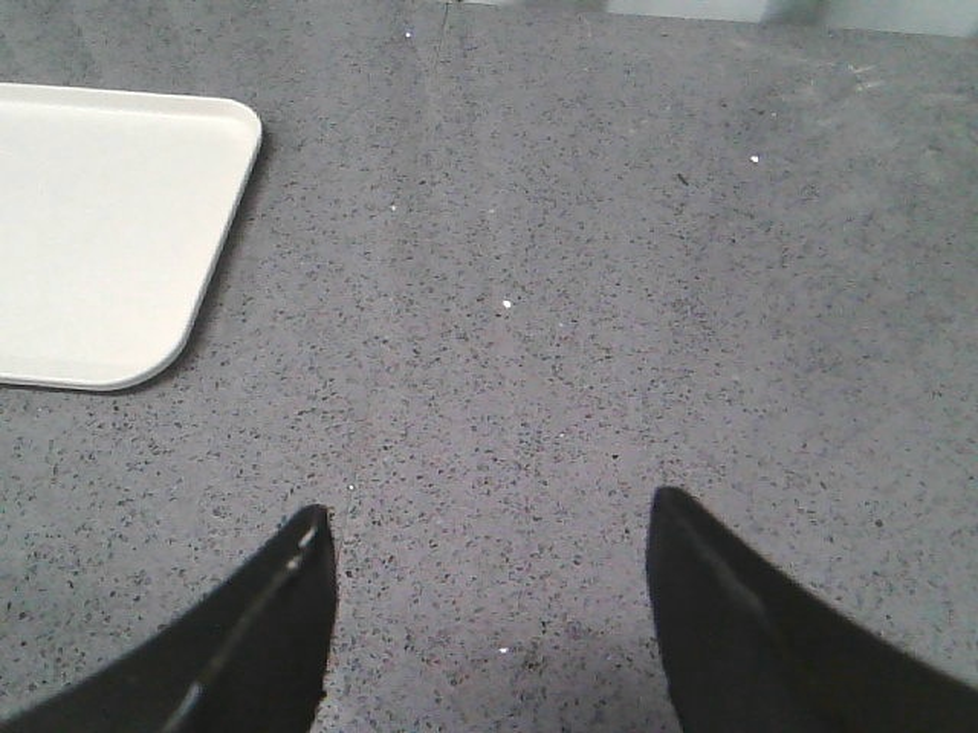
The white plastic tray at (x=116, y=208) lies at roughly 44 cm from the camera.
